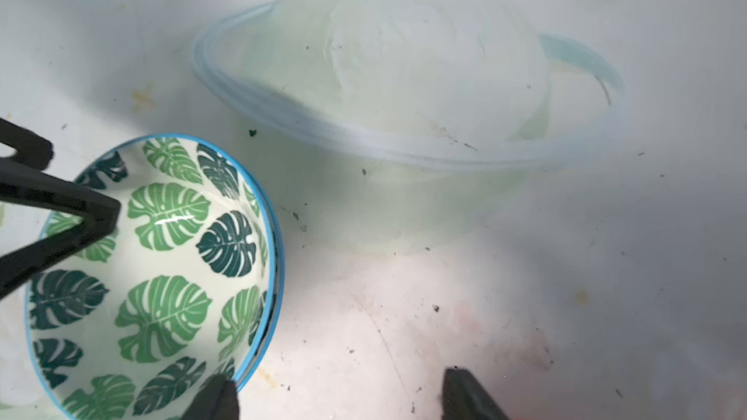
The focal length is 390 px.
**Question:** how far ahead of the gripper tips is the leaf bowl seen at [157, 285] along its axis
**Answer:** 103 millimeters

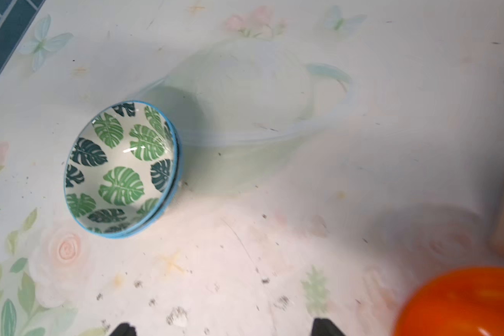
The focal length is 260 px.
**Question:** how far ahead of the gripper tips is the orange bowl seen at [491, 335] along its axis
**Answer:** 56 millimeters

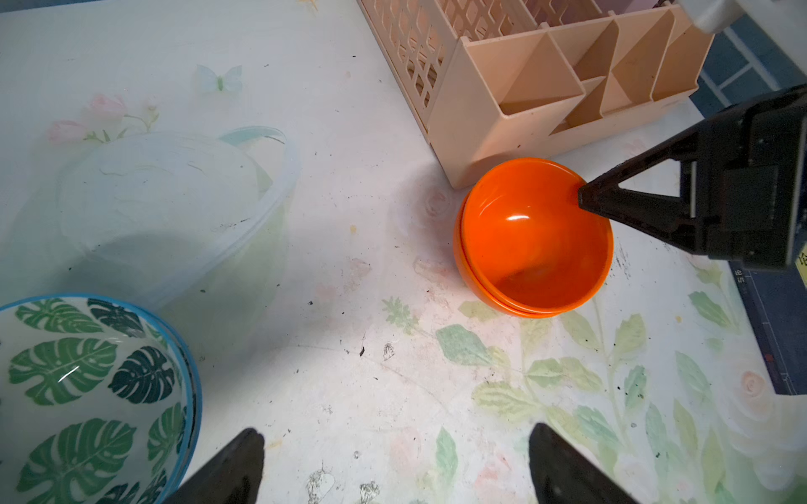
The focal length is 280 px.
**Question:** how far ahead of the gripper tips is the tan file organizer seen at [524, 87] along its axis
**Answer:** 218 millimeters

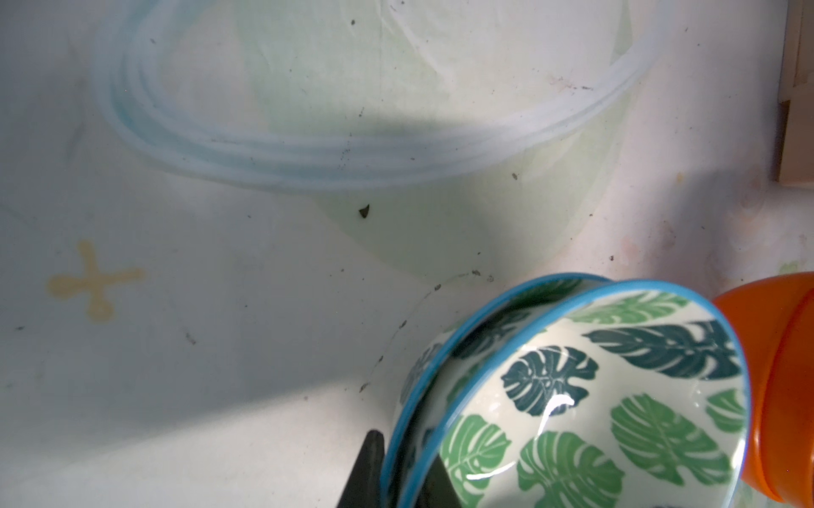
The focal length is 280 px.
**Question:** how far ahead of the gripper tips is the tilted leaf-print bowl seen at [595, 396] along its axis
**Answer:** 21 millimeters

